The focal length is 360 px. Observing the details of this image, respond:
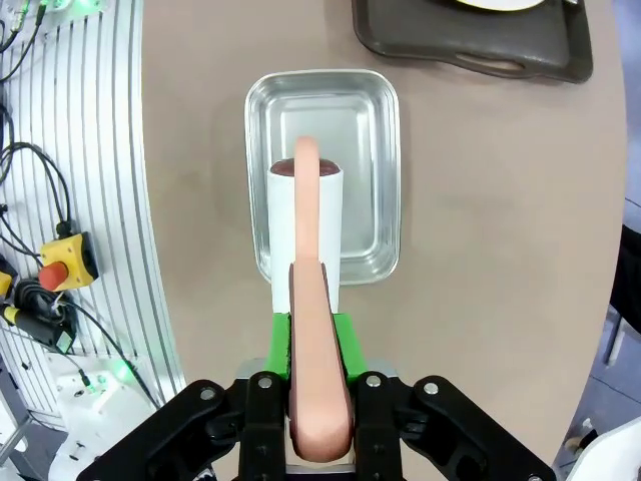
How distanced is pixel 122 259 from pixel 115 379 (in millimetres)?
233

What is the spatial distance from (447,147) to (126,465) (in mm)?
366

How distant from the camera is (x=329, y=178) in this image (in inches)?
7.87

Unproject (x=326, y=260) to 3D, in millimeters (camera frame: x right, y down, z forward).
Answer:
(2, 7, 209)

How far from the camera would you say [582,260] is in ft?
1.273

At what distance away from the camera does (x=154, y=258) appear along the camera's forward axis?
517mm

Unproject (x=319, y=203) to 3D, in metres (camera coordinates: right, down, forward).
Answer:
(-0.001, -0.023, 0.196)

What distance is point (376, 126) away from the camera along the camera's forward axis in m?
0.294

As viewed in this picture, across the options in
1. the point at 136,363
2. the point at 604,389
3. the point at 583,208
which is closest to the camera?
the point at 583,208

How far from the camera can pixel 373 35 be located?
31.1 centimetres

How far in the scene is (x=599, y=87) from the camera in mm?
330

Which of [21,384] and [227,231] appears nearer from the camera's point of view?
[227,231]

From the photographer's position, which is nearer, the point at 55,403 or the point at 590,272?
the point at 590,272

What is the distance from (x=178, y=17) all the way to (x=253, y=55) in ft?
0.318

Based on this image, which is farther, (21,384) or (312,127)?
(21,384)

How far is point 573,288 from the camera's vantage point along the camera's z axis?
397 mm

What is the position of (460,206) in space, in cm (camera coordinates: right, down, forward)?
(14.7, -4.3, 36.5)

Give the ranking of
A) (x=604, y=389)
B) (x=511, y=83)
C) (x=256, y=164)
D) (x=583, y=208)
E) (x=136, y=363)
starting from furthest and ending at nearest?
(x=604, y=389) → (x=136, y=363) → (x=583, y=208) → (x=511, y=83) → (x=256, y=164)

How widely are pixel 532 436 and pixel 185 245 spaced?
58.8cm

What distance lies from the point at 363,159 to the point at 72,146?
1.530ft

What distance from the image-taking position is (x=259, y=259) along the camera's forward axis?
314 mm

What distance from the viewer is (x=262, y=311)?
387mm

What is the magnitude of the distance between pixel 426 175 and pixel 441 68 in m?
0.115
